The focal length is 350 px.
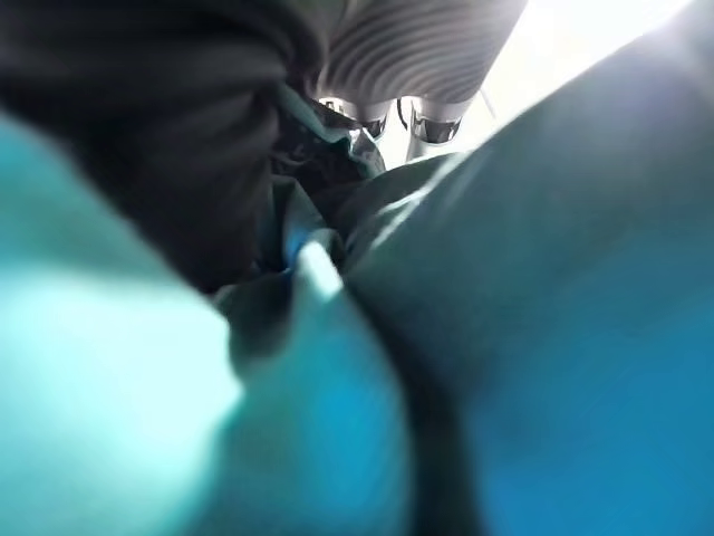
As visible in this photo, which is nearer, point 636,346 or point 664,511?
point 636,346

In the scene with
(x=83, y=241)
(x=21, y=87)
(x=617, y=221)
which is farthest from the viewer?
(x=617, y=221)

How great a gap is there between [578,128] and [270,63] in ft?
0.242

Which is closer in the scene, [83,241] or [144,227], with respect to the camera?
[83,241]

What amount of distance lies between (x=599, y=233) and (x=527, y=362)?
50mm

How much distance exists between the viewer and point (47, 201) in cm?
3.8

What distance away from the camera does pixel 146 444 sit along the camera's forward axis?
31 millimetres

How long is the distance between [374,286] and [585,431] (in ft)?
0.219

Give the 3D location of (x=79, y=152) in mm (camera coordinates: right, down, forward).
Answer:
(-50, -26, 67)

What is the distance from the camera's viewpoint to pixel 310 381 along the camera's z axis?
4.0 centimetres

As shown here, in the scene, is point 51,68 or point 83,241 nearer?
point 83,241

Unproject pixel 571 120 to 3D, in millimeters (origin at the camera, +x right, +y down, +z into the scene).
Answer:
(57, -41, 85)

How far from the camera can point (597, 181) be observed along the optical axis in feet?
0.280

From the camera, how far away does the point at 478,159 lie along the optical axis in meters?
0.088

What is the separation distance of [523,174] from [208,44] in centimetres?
7.7

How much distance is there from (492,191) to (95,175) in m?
0.086

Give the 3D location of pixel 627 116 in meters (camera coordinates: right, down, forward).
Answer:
(0.065, -0.038, 0.078)

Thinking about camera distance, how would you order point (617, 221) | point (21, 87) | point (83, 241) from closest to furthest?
point (83, 241) < point (21, 87) < point (617, 221)

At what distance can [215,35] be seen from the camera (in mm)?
66

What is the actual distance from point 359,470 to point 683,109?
96 mm

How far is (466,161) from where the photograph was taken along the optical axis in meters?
0.089

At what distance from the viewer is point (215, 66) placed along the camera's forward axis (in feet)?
0.214

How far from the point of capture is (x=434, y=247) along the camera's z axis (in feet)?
0.225
